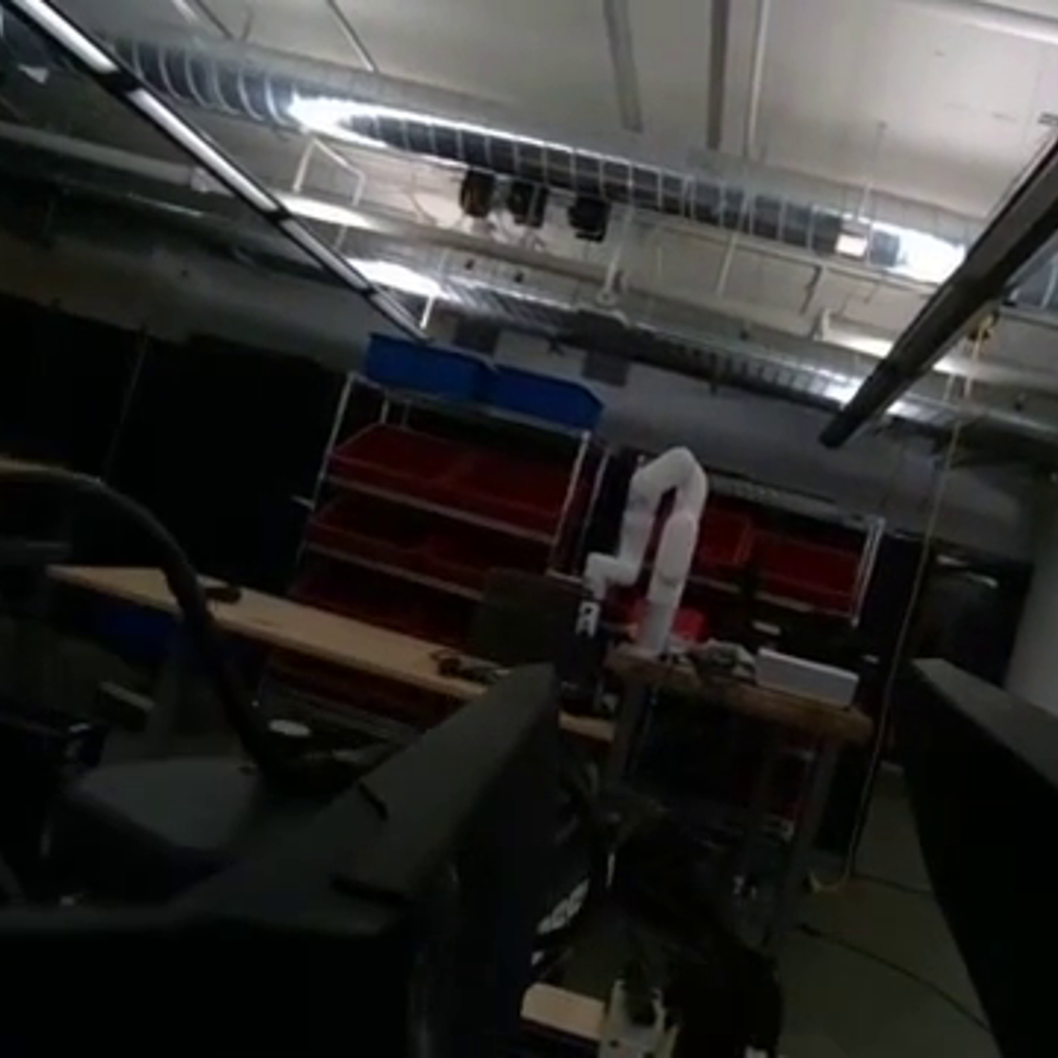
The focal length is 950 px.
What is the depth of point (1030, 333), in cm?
447.2
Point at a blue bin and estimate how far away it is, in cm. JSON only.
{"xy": [407, 365], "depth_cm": 413.9}
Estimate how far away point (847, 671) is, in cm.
284.4
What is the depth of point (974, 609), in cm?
499.1
